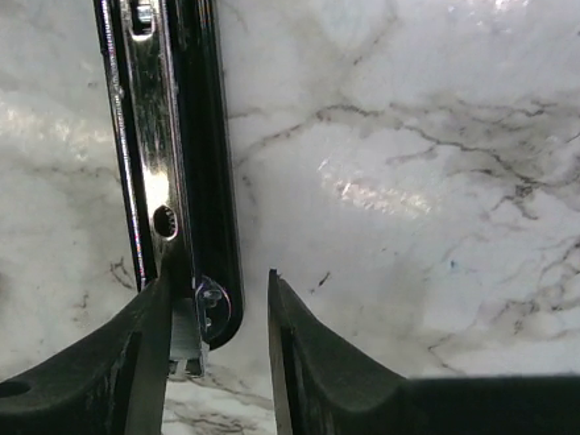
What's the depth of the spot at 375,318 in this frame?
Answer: around 19.2 cm
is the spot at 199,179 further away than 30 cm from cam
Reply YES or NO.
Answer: NO
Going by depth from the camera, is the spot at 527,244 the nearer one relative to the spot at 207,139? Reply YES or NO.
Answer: NO
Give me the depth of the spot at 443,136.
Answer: around 16.7 cm
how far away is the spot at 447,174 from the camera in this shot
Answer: around 17.2 cm
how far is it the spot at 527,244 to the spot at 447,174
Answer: around 4.0 cm
